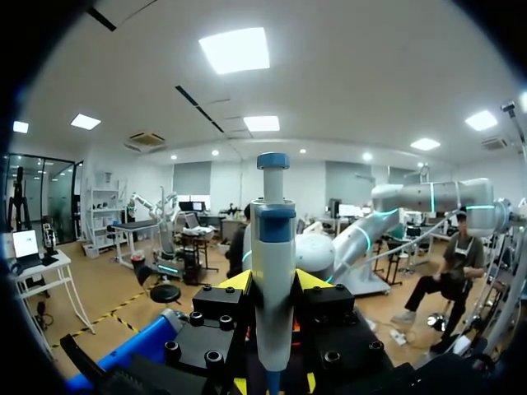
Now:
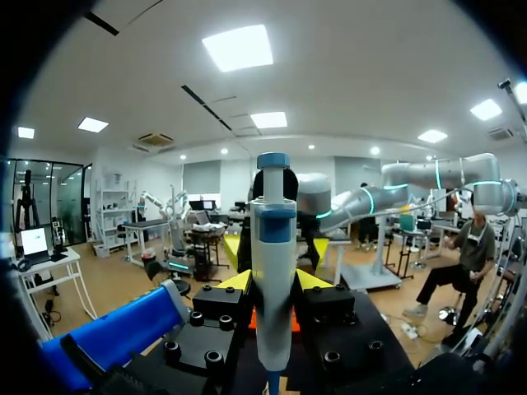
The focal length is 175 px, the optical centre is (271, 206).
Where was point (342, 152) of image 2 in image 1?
[333, 157]
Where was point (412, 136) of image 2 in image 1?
[405, 143]
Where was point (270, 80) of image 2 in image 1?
[265, 84]
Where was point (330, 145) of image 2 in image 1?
[322, 150]
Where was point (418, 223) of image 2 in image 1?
[408, 230]
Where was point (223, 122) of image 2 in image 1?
[215, 124]
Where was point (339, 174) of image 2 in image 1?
[330, 178]
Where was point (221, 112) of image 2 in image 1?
[214, 114]
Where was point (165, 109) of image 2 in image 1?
[158, 109]
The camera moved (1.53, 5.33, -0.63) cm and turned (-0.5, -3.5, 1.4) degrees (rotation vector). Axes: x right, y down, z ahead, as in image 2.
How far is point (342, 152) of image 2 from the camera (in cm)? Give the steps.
Same point in image 1: (333, 157)
Lens distortion: too large to triangulate
Depth by eye: about 468.0 cm
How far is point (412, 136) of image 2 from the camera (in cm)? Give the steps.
Same point in image 1: (405, 143)
Lens distortion: too large to triangulate
Depth by eye: about 275.0 cm
